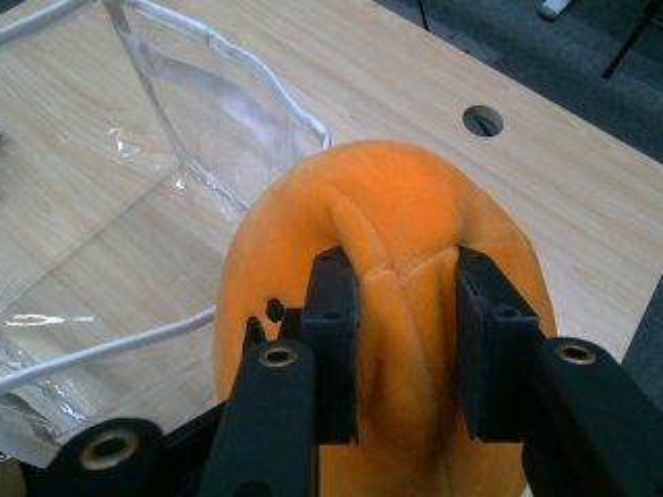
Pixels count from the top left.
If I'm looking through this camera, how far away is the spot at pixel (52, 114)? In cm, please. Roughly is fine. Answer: 51 cm.
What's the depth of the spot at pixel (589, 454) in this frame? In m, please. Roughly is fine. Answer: 0.05 m.
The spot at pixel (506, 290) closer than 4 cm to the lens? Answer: No.
